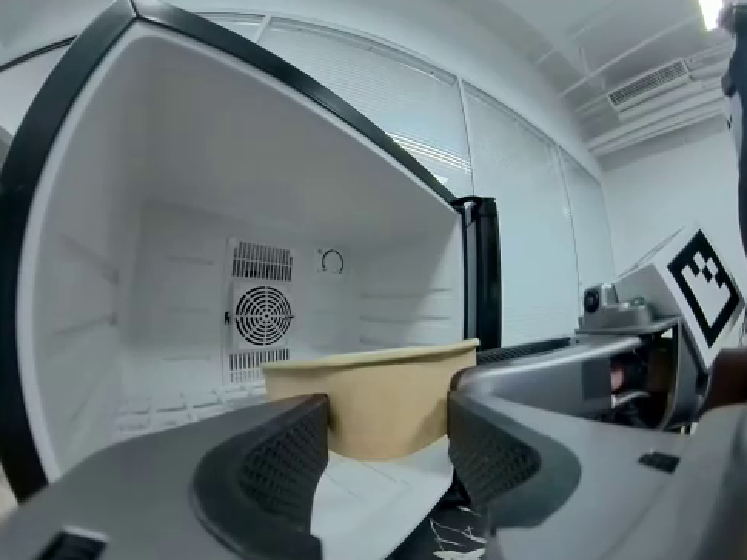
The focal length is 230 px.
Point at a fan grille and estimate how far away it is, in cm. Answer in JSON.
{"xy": [262, 310], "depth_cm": 29.4}
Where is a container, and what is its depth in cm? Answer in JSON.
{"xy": [371, 397], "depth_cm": 8.7}
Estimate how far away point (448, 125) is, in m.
1.03
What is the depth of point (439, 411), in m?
0.10
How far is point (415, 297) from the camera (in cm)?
35.4
